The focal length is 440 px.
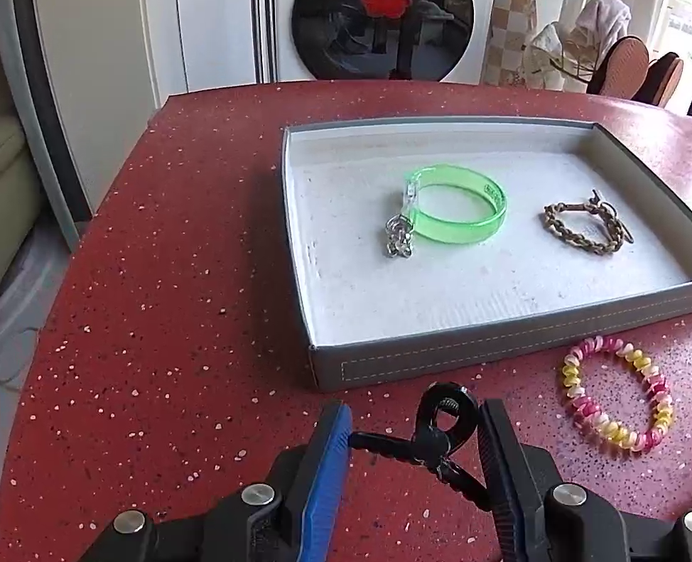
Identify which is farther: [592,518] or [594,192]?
[594,192]

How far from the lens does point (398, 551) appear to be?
0.151 m

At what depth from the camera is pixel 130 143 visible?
2.950 ft

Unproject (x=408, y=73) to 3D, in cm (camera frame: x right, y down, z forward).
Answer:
(15.9, -59.2, 114.3)

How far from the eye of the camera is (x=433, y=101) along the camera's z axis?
442 mm

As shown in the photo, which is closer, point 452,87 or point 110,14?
point 452,87

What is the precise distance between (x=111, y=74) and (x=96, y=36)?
97 mm

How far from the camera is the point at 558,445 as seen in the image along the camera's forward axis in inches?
7.01

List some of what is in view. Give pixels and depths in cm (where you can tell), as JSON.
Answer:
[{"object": "black cord bracelet", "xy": [435, 438]}, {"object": "grey tray", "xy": [516, 335], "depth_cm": 19.6}, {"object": "green bangle", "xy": [460, 207]}, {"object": "brown braided bracelet", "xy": [584, 229]}]

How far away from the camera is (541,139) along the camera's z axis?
0.354 meters

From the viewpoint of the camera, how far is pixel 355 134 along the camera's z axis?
33.3 centimetres

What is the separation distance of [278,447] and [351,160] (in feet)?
0.766

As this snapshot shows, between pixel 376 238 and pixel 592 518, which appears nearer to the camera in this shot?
pixel 592 518

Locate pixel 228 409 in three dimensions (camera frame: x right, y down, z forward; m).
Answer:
(-0.058, 0.061, 0.201)

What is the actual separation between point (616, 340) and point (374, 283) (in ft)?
0.466

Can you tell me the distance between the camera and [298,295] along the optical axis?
0.200 metres

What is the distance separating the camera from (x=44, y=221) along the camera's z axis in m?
1.130

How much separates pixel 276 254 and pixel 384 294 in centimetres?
7.7
